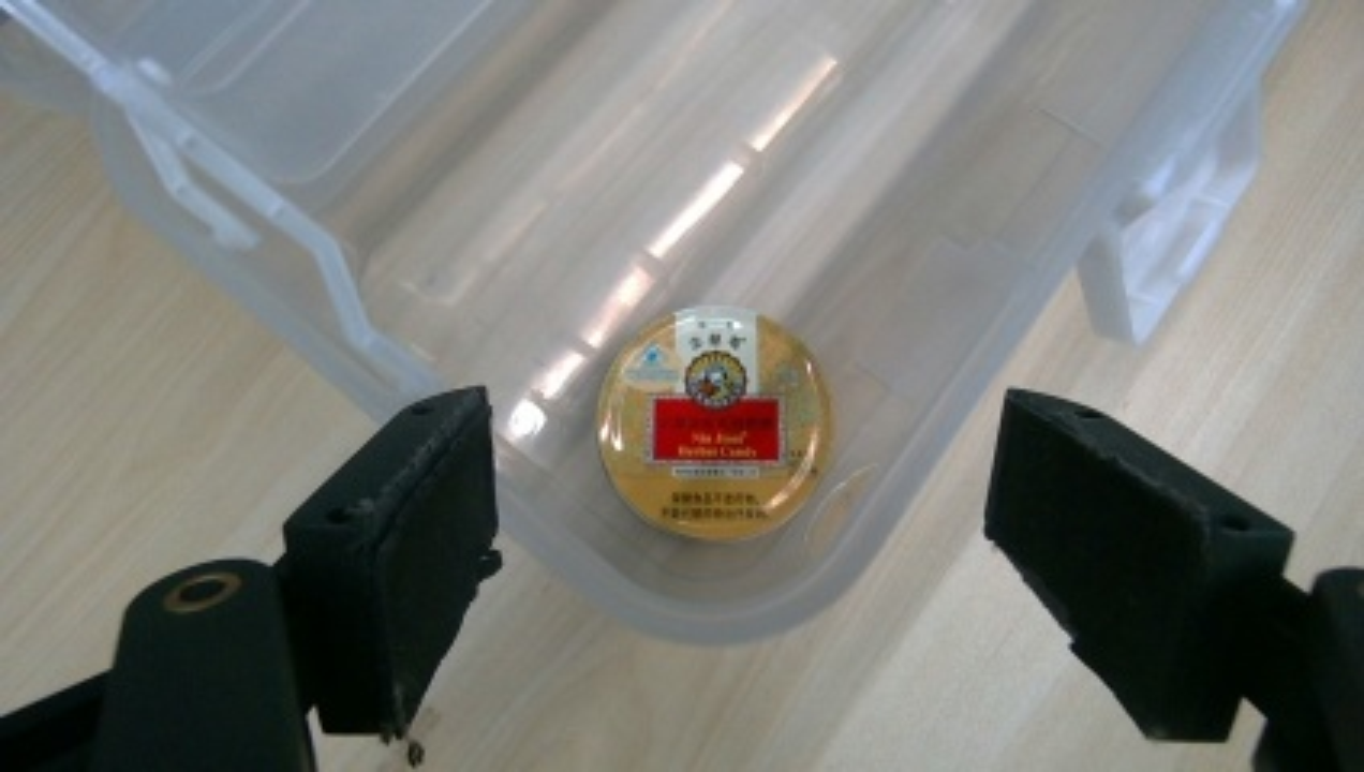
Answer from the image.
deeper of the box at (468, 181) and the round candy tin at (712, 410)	the box
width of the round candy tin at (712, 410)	6.8 centimetres
